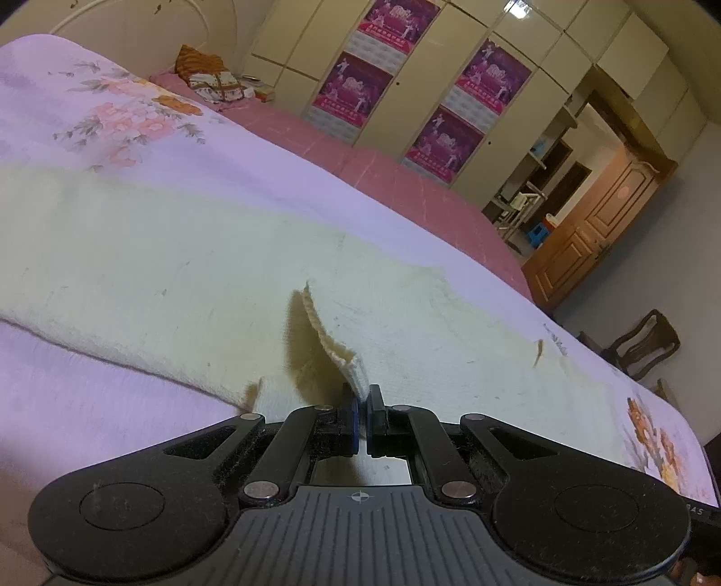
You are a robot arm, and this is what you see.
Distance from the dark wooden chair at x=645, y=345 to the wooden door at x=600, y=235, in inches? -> about 43 inches
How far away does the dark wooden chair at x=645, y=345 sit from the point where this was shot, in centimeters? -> about 181 centimeters
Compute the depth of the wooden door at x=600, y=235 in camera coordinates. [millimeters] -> about 2387 millimeters
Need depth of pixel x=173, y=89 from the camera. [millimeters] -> about 941 millimeters
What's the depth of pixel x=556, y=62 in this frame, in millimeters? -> about 1536 millimeters
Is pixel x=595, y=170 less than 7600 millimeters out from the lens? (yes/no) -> yes
